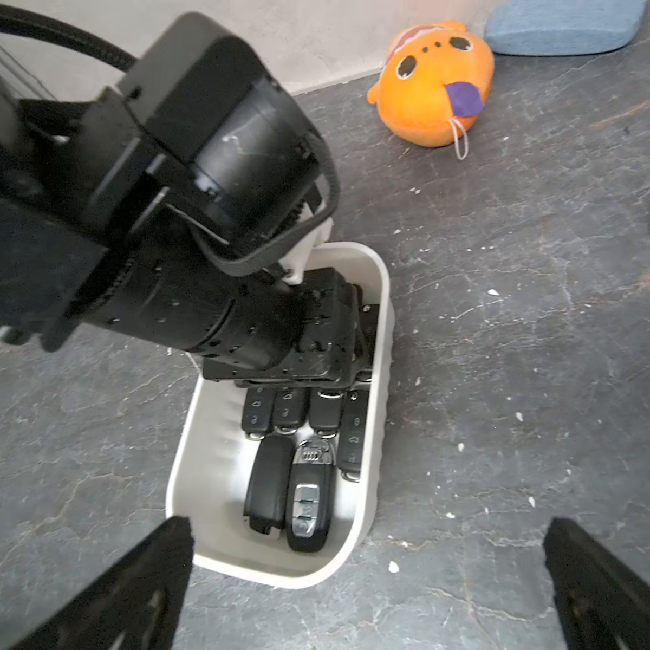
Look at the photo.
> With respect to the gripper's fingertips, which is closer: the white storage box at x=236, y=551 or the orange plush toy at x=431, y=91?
The white storage box
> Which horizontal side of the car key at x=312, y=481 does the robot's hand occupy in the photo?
Right
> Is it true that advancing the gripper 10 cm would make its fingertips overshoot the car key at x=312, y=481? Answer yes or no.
No
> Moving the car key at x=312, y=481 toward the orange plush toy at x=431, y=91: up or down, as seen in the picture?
Up
